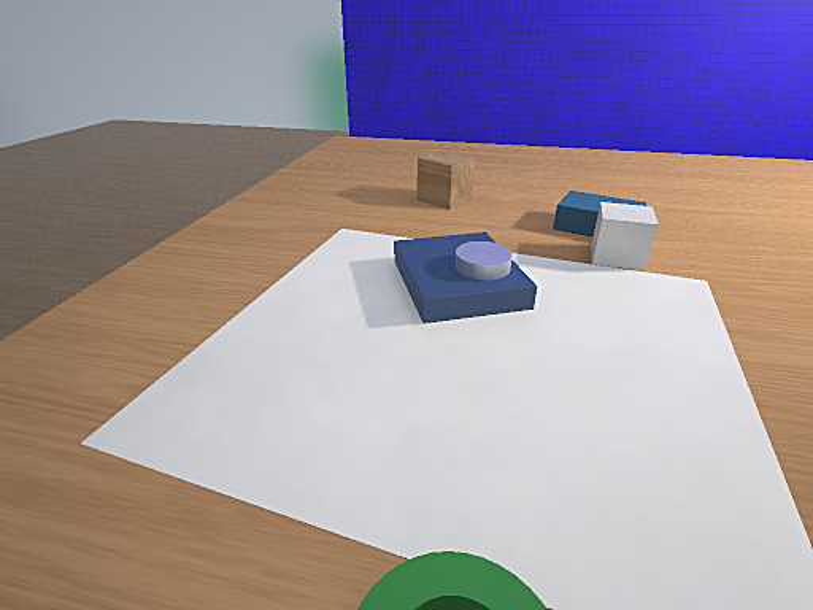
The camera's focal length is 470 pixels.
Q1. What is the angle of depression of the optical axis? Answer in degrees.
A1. 32°

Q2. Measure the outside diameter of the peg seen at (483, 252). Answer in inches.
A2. 1.4 inches

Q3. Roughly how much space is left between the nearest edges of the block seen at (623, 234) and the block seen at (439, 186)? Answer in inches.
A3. 5.1 inches

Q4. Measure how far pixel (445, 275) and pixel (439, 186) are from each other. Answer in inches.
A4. 6.7 inches

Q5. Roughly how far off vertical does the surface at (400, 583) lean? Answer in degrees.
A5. 90°

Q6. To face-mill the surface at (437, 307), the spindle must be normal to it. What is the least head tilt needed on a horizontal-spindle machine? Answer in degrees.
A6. 1°

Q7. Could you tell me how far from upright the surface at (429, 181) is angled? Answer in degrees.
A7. 0°

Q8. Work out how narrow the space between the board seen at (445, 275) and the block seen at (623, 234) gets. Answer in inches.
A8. 2.7 inches

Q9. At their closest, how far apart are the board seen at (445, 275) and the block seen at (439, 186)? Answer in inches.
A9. 3.7 inches

